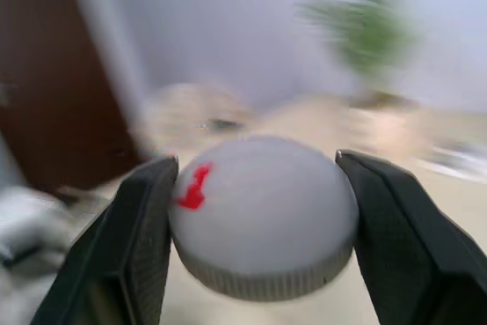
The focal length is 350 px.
How about the lid at [263, 216], does it exceed 2.4 inches across? Answer: no
